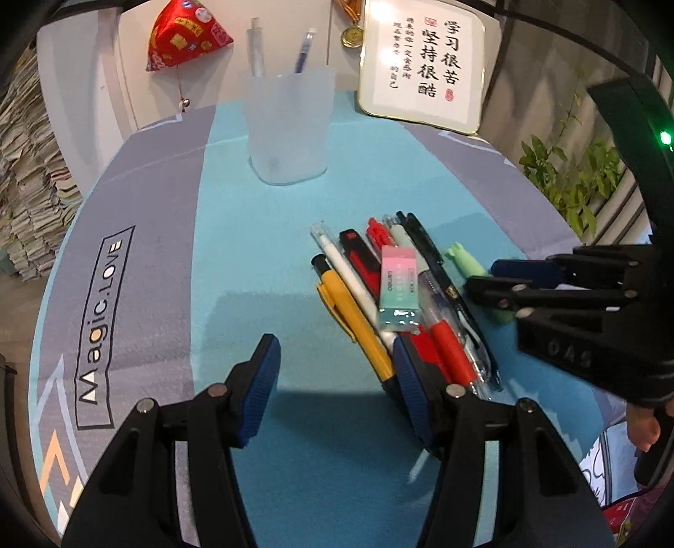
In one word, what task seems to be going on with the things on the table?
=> Tidying
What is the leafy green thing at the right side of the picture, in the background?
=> A plant
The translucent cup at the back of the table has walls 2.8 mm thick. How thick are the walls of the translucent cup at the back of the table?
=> The cup's walls are 2.8 mm thick.
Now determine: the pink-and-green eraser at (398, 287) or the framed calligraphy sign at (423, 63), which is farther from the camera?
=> the framed calligraphy sign
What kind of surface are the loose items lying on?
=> They are lying on a table covered with a blue and grey patterned cloth.
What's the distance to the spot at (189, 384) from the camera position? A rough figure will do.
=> about 0.11 m
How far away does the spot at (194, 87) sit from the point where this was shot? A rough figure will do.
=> about 0.43 m
